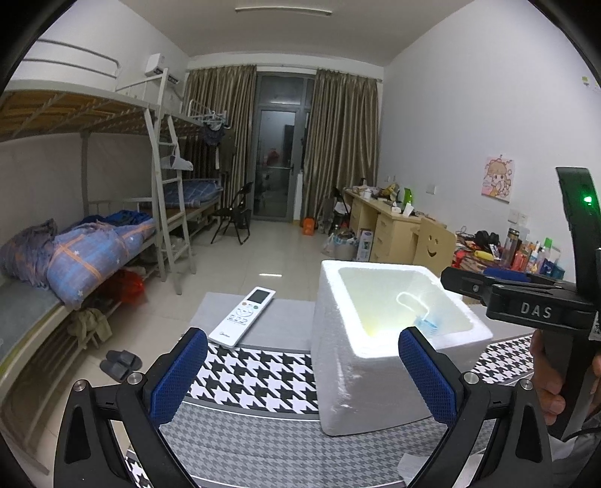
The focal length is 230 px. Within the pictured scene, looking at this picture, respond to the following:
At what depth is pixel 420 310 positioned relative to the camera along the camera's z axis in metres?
0.311

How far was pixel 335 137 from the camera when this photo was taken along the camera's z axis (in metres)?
3.292

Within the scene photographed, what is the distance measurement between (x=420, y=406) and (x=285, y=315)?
0.307 metres

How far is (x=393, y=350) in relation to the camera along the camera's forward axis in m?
0.166

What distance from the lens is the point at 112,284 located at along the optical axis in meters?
1.247

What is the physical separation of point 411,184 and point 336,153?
1512 millimetres

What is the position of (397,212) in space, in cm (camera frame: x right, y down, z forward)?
(84.9, -43.3, 190.0)

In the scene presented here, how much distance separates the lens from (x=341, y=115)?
3165mm

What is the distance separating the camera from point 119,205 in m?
1.801

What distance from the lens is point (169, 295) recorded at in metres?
1.650

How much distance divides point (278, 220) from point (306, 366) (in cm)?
378.4

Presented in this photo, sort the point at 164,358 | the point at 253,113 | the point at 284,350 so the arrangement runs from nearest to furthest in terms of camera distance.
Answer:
the point at 164,358
the point at 284,350
the point at 253,113

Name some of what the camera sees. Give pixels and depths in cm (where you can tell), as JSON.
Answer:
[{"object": "dark glass balcony door", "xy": [276, 165]}, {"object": "pale tiled floor", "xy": [240, 270], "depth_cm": 221.0}]

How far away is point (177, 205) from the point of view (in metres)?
2.532

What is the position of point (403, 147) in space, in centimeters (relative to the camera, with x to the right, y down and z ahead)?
(132.9, -149.2, 255.0)

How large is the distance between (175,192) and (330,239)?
7.154ft

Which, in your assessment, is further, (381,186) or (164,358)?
(381,186)

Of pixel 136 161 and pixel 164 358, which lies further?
pixel 136 161
